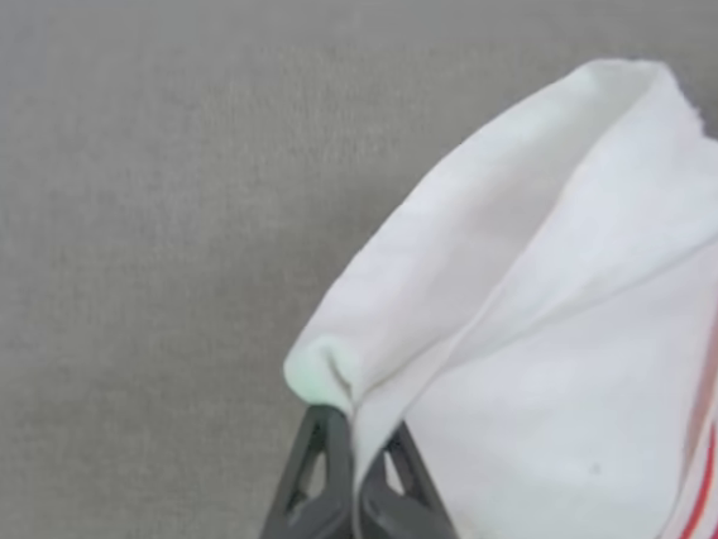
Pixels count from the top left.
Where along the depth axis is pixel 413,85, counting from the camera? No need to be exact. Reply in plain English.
Relative to the camera, pixel 413,85 sits at a depth of 0.34 m.
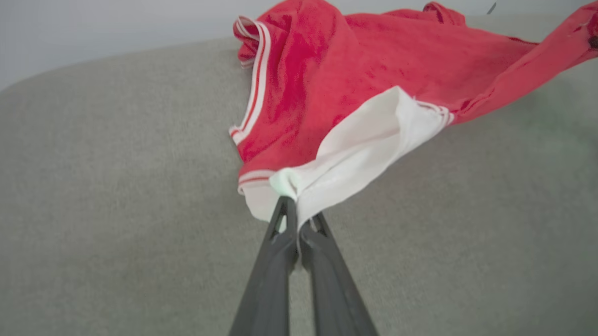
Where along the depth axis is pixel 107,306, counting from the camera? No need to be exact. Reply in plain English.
Relative to the camera, pixel 107,306 sits at a depth of 0.21 m.
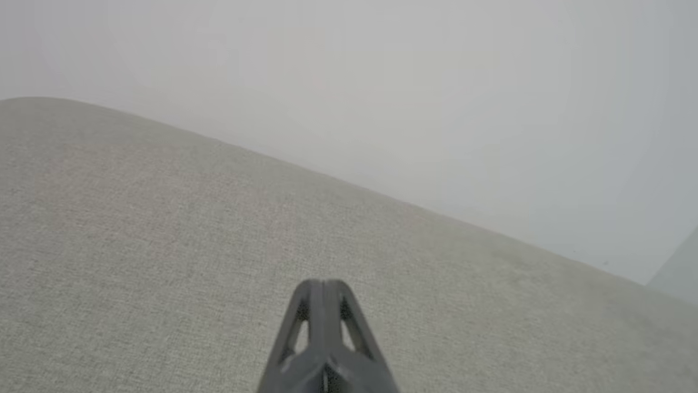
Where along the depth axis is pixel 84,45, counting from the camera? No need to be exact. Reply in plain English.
Relative to the camera, pixel 84,45 sits at a depth of 0.62 m.
